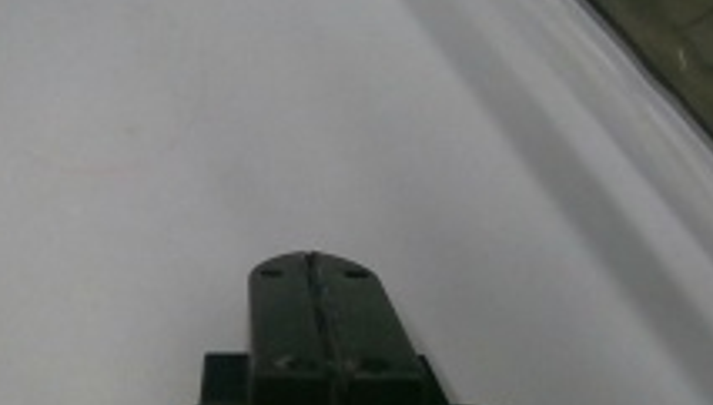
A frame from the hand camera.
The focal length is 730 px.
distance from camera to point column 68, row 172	5 in
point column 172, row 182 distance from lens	5 in
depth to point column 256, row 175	5 in
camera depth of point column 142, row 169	5 in
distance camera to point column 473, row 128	5 in
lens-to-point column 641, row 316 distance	5 in
